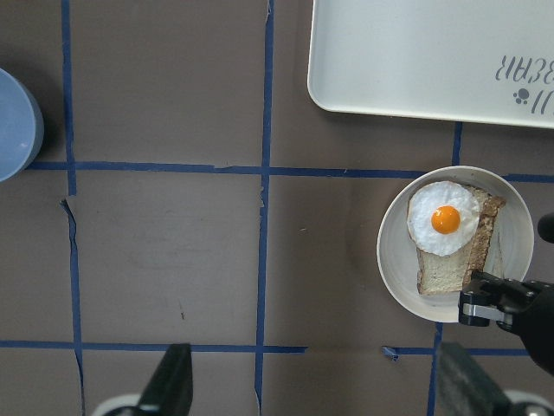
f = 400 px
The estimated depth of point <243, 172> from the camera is 50.5 cm.
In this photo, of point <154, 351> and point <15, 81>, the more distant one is point <154, 351>.
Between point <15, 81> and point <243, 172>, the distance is 27.0 cm.
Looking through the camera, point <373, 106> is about 49.5 cm away.
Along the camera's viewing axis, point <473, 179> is 50.0 cm out.
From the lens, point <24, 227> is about 50.6 cm away.
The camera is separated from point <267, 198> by 51.0 cm.
